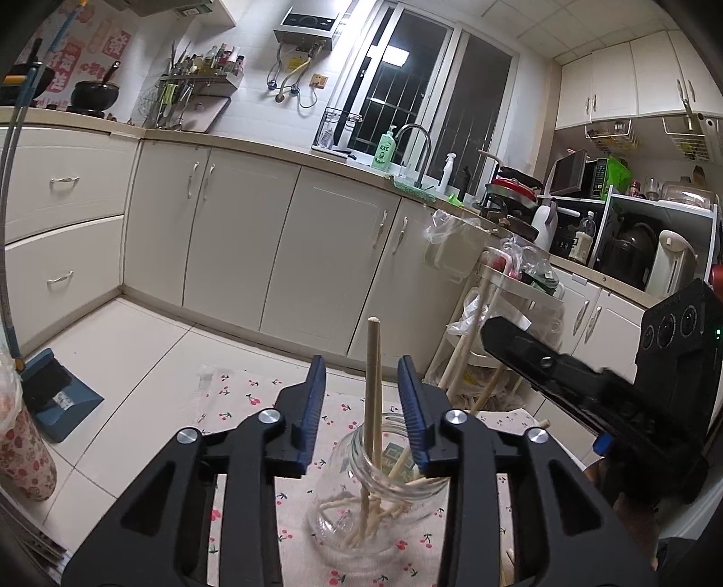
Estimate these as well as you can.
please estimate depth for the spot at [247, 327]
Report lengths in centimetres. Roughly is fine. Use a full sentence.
The spot at [247, 327] has a depth from the camera of 108 cm.

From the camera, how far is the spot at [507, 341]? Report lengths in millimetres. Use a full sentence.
The estimated depth of the spot at [507, 341] from the camera is 129 mm.

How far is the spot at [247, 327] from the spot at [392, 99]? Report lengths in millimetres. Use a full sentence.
The Euclidean distance from the spot at [247, 327] to the spot at [392, 99] measures 1505 mm.

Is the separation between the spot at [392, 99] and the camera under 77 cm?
No.

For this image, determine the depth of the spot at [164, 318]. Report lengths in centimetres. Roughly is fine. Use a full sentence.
The z-distance from the camera to the spot at [164, 318] is 100 cm.

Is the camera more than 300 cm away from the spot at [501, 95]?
No.

